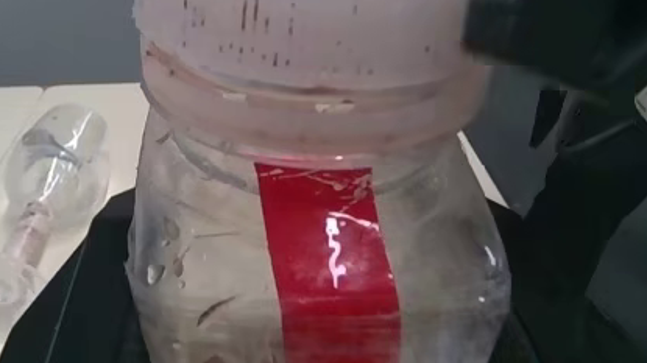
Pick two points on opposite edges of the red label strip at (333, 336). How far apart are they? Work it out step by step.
Actual size ≈ 1.2 cm
Endpoints: (284, 342), (401, 330)
Size in pixels = √((401 - 284)² + (342 - 330)²) = 118 px
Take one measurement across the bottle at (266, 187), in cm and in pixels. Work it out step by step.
Actual size ≈ 3.8 cm
Endpoints: (137, 186), (478, 191)
Size in pixels = √((478 - 137)² + (191 - 186)²) = 341 px
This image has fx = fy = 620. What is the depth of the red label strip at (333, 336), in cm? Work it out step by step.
Distance from the camera = focal length × actual size / size in pixels = 620 × 1.2 / 118 = 6.3 cm
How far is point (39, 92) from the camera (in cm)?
60.8
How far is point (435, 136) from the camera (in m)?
0.061
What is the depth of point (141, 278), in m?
0.065
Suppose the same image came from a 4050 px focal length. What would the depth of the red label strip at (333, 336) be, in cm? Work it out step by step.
Distance from the camera = focal length × actual size / size in pixels = 4050 × 1.2 / 118 = 41.2 cm
